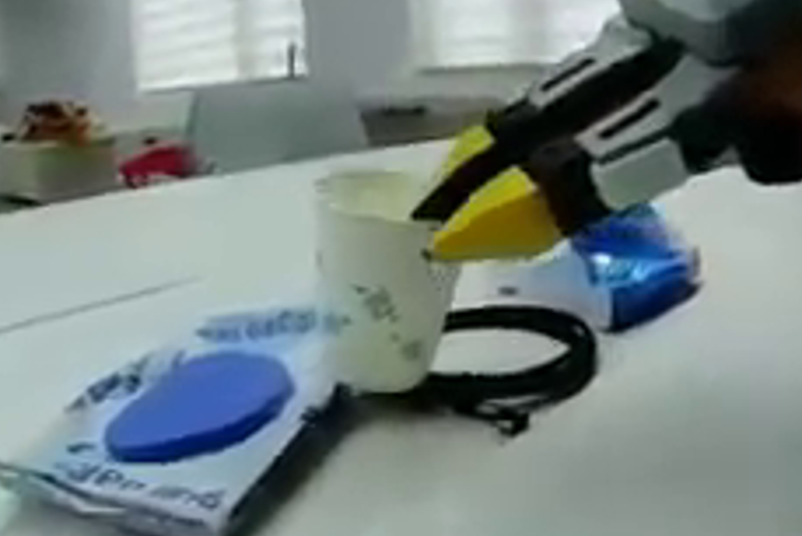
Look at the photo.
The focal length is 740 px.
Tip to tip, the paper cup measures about 102 mm.
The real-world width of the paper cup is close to 56 mm.
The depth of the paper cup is 307 mm.
